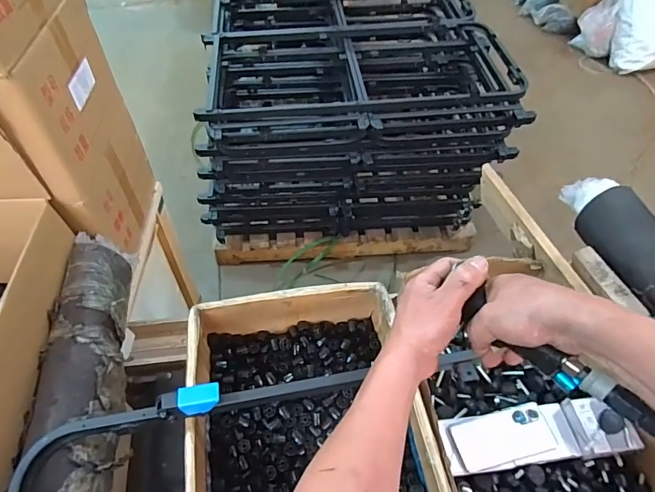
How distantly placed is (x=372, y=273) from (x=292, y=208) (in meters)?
0.44

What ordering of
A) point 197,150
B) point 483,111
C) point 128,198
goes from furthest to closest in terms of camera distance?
point 483,111
point 197,150
point 128,198

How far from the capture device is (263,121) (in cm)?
140.2

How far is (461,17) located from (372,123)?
815 mm

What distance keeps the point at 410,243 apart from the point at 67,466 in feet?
4.91

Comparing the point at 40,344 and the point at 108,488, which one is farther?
the point at 40,344

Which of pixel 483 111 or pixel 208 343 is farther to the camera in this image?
pixel 483 111

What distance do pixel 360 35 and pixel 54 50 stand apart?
1.80 m

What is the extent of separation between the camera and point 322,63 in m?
1.73

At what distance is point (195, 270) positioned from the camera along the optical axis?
2026 mm

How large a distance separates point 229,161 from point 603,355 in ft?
4.20

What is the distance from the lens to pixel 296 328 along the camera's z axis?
835 millimetres

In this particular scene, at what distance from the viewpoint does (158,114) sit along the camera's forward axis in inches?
101.05

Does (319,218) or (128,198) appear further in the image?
(319,218)

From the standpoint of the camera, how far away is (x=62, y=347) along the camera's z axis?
26.79 inches

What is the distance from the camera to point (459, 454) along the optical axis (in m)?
0.70

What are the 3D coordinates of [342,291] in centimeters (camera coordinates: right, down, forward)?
(2.7, 8.2, 78.0)

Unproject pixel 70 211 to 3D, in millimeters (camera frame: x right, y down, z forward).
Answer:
(-479, -64, 788)

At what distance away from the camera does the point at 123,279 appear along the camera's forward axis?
0.83 metres

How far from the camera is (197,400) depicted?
578 millimetres

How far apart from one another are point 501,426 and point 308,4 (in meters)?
1.96

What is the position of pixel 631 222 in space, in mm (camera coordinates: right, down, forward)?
(583, -44, 862)

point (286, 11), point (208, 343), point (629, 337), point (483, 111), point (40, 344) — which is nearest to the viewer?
point (629, 337)
